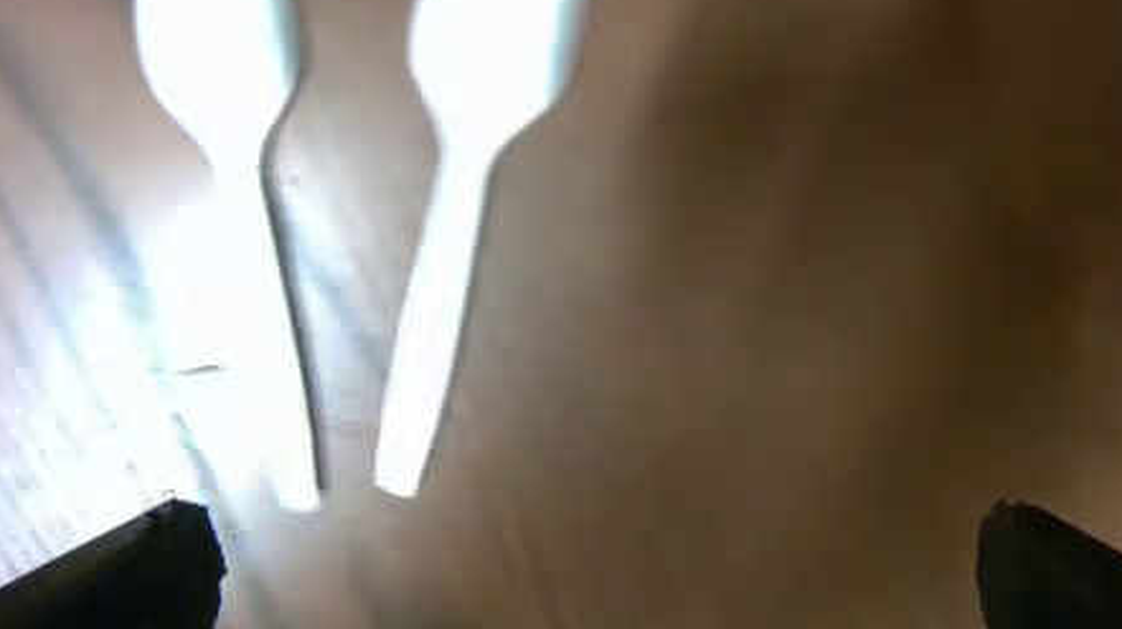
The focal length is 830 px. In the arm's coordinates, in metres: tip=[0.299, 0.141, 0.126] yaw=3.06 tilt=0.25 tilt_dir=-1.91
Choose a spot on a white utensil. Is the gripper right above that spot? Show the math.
White utensil: pixel (496, 19)
Spot straight below the gripper: (555, 276)
Error right in the image ≈ -0.016 m
Error up in the image ≈ 0.068 m
Image right, in the arm's axes = (cos(yaw), sin(yaw)) = (cos(3.06), sin(3.06)) = (-0.997, 0.082)
Image up, in the arm's axes = (-sin(yaw), cos(yaw)) = (-0.082, -0.997)
Move = error right * image right + error up * image up = -0.016 * (-0.997, 0.082) + 0.068 * (-0.082, -0.997) = (0.010, -0.069) m
Goal = tip + move = (0.299, 0.141) + (0.010, -0.069) = (0.309, 0.072) m
Length of the move = sqrt(0.010^2 + (-0.069)^2) = 0.070 m
Lined up (within 0.02 m)? 0.070 >= 0.02, so no
